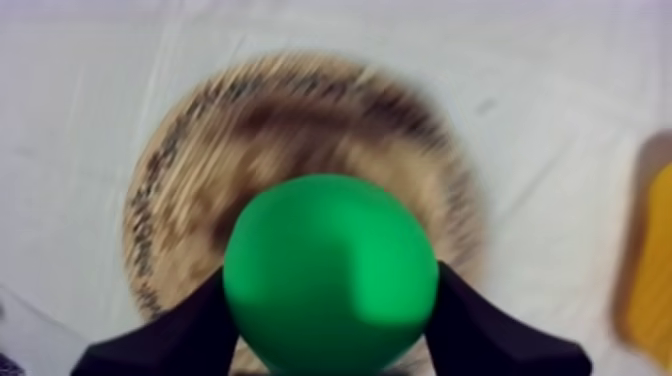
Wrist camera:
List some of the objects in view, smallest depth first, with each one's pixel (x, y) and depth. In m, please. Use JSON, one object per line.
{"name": "yellow object", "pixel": [648, 311], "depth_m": 0.279}
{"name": "round woven basket", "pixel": [248, 129], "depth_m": 0.304}

